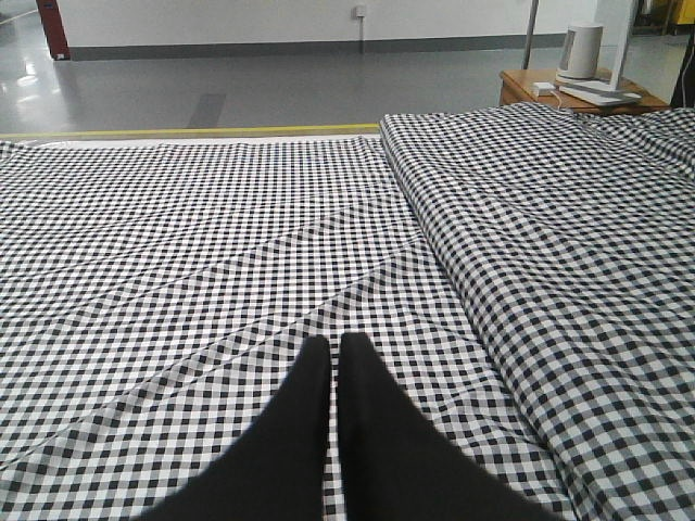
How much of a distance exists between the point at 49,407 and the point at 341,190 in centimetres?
70.9

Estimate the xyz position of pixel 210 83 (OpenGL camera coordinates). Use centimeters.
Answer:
(-90.7, 113.2, -387.9)

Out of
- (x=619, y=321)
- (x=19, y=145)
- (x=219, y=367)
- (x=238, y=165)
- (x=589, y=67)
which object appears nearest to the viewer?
(x=619, y=321)

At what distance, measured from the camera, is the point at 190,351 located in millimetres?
750

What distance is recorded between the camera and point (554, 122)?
125.6 cm

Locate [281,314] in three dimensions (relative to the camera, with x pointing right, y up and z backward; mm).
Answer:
(-83, -114, -819)

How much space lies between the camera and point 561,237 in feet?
2.735

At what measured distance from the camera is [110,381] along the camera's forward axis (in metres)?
0.704

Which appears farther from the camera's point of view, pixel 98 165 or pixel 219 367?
pixel 98 165

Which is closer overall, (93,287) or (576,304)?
(576,304)

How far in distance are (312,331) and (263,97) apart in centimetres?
303.1

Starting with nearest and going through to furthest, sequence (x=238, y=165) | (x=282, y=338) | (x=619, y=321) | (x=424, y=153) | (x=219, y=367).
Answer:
(x=619, y=321) → (x=219, y=367) → (x=282, y=338) → (x=424, y=153) → (x=238, y=165)

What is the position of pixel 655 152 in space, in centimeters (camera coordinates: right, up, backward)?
(71.5, 19.6, -121.2)

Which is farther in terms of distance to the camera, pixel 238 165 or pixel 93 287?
pixel 238 165

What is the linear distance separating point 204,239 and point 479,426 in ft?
1.995

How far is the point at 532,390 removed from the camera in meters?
0.611

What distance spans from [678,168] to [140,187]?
1162 millimetres

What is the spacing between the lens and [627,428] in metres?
0.524

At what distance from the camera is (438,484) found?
0.065 metres

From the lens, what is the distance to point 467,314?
2.603 feet

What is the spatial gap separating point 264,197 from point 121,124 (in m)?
2.383

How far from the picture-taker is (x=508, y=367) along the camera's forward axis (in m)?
0.660

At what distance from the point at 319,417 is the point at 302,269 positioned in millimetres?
839
